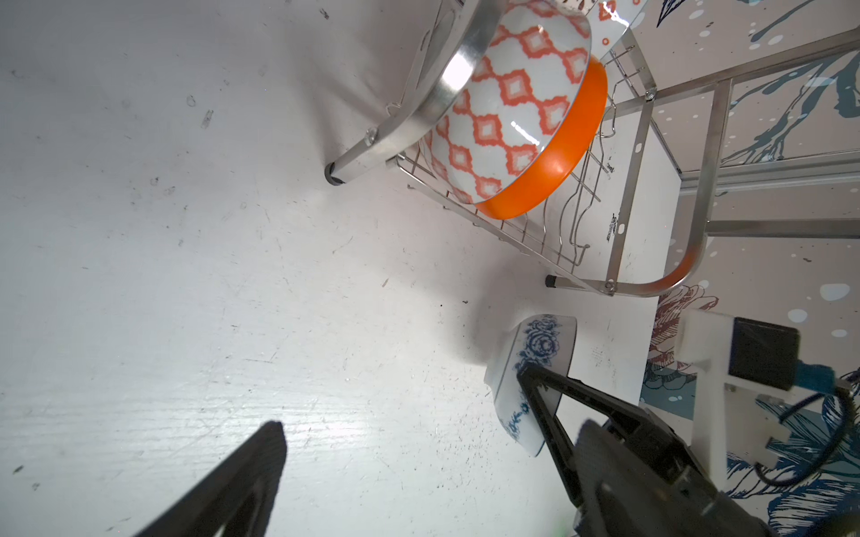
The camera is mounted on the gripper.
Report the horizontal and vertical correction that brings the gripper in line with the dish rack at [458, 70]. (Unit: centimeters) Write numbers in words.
Right one centimetre, then up ten centimetres.
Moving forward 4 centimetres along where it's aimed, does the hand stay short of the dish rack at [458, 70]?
Yes.
